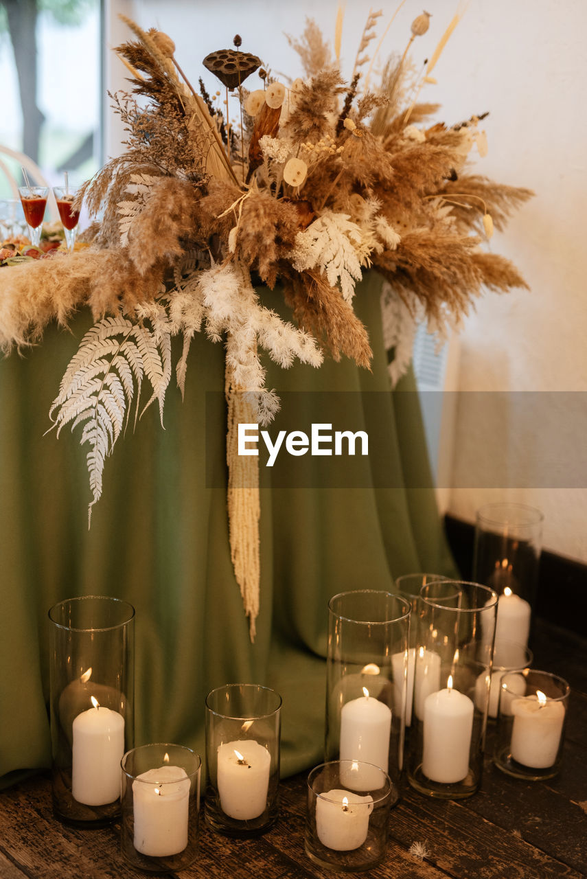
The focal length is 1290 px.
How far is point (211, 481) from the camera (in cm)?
163.5
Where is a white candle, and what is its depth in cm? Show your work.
Pixel: (97, 755)
Endpoints: (94, 805), (96, 700)
Apparent size = √((96 - 94)² + (805 - 700)²) = 105 px
True size ≈ 12.4 cm
Depth = focal length × true size / apparent size = 1290 × 12.4 / 105 = 152.3 cm
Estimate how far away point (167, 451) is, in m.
1.594
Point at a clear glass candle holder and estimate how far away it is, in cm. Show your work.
Pixel: (90, 705)
Endpoints: (86, 825), (95, 596)
Apparent size = √((95 - 86)² + (825 - 596)²) = 229 px
True size ≈ 27.0 cm
Depth = focal length × true size / apparent size = 1290 × 27.0 / 229 = 152.1 cm
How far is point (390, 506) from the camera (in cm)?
199.0
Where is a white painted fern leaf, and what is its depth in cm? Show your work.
Pixel: (110, 385)
Endpoints: (88, 524), (156, 307)
Apparent size = √((156 - 88)² + (524 - 307)²) = 227 px
True size ≈ 26.7 cm
Depth = focal length × true size / apparent size = 1290 × 26.7 / 227 = 151.7 cm
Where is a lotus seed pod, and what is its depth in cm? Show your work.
Pixel: (231, 66)
Endpoints: (203, 63), (257, 68)
Apparent size = √((257 - 203)² + (68 - 63)²) = 54 px
True size ≈ 6.5 cm
Depth = focal length × true size / apparent size = 1290 × 6.5 / 54 = 155.3 cm
